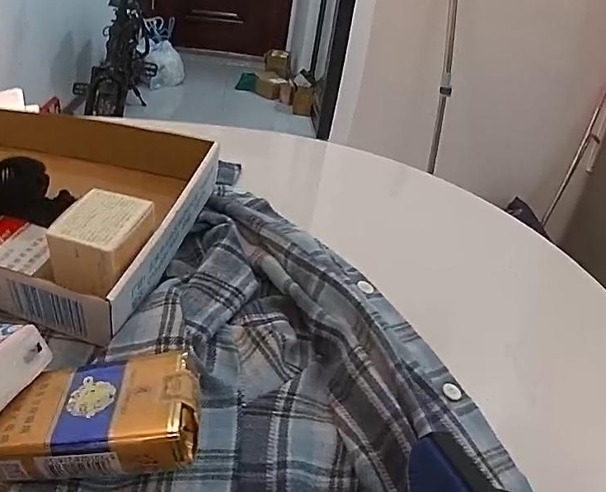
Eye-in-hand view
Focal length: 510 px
The spot at pixel x=588, y=50 sits 1.45 m from the camera.
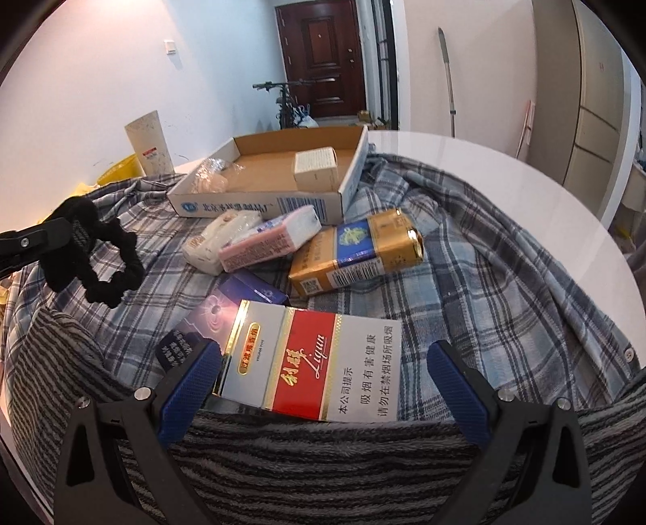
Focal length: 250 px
The spot at pixel x=285, y=113 sits 2.07 m from the camera.
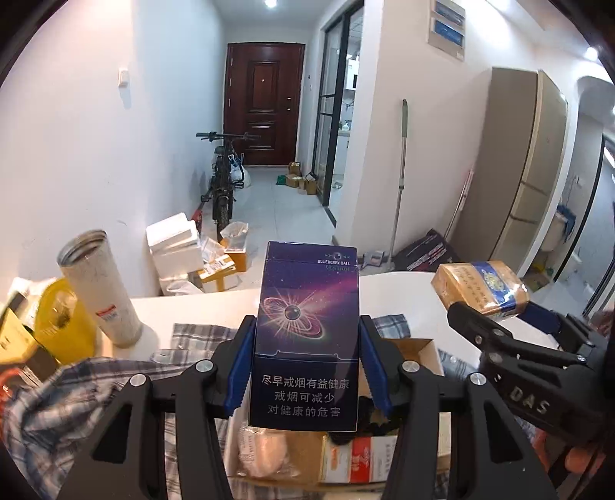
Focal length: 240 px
The spot at pixel x=264, y=188 sits 2.89 m from the camera.
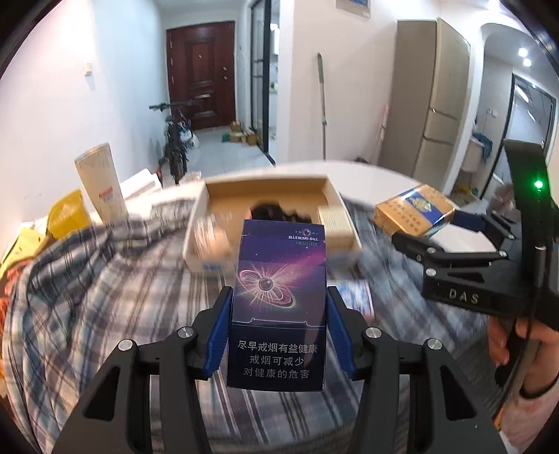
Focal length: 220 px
The spot at pixel x=300, y=216 sits 0.36 m from the camera.
